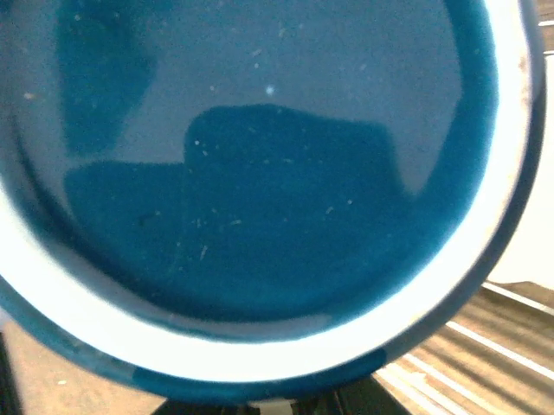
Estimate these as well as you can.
Seen from the camera, pixel [470, 377] lies at a depth of 20.5 cm.
From the viewpoint of this photo, pixel [77, 195] is 6.5 cm away.
Pixel [63, 158] is at a depth of 6.6 cm.
From where the picture was taken, pixel [77, 390] is about 41.3 cm away.
The range from the camera to pixel [490, 382] is 19.9 cm.
Along the camera's viewing axis, pixel [534, 293] is 20.6 cm out.
A string stretched from pixel [534, 293] to pixel [506, 305] would measure 1.7 cm.
Pixel [506, 305] sits 21.1 cm from the camera.
